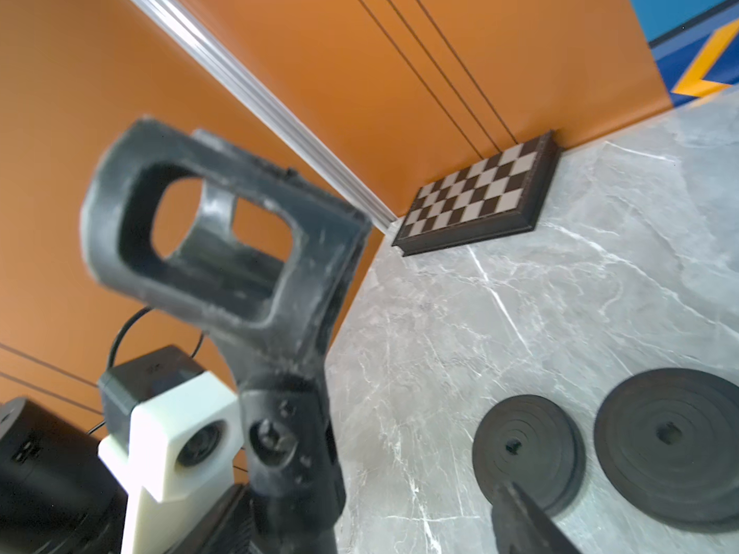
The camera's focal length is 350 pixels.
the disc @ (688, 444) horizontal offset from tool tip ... 22.3cm to the right
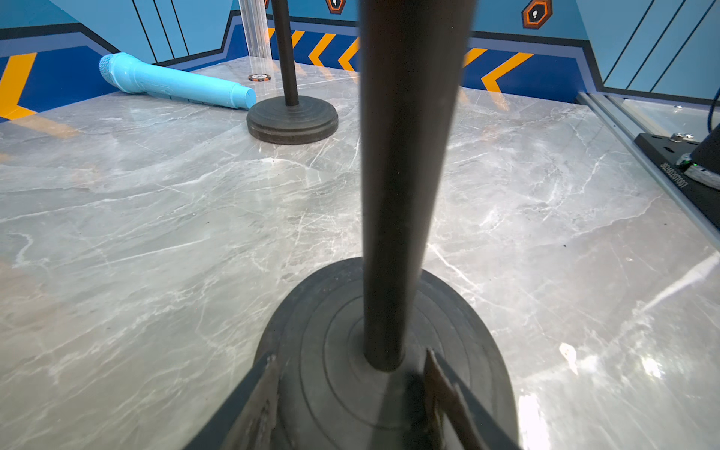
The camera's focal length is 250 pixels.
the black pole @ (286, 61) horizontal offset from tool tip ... 7.3cm to the left
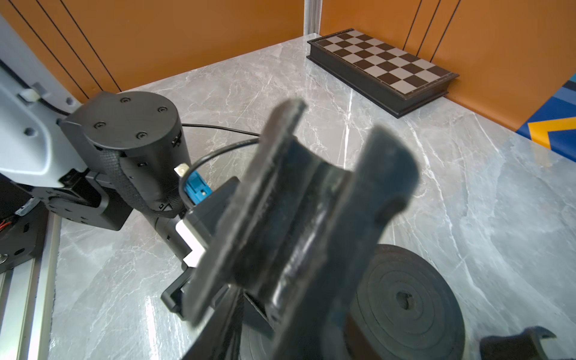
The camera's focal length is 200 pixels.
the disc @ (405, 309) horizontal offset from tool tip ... 11.5cm to the right
